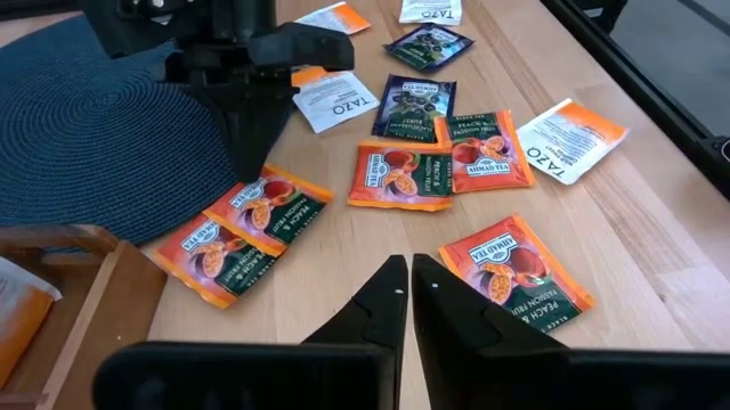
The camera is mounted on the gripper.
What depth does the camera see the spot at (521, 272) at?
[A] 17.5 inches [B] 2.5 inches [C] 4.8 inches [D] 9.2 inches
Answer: [D]
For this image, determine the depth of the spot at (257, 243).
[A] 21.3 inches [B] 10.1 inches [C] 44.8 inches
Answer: [B]
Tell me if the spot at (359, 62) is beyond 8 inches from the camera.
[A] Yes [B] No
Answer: [A]
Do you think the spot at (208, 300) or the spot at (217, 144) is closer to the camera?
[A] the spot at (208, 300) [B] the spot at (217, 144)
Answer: [A]
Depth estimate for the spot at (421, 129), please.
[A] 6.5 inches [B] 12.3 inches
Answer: [B]
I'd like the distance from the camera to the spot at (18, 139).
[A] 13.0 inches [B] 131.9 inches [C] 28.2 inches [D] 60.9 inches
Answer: [A]
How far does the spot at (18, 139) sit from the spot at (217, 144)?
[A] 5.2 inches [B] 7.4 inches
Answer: [B]
